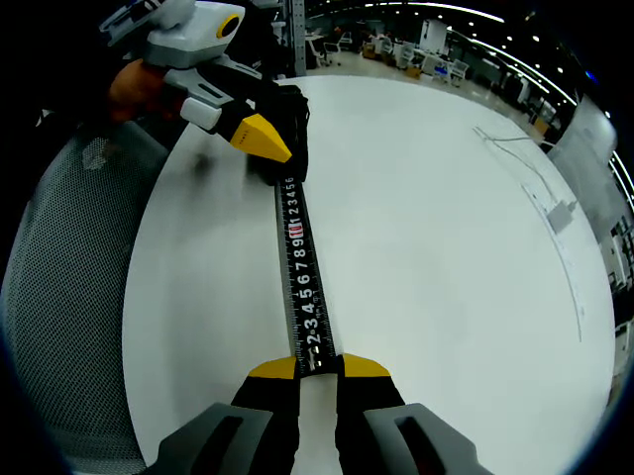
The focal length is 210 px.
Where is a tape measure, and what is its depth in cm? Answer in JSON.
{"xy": [307, 314], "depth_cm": 12.0}
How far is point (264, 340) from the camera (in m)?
0.125
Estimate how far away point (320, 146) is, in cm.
20.7
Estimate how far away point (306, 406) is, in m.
0.105
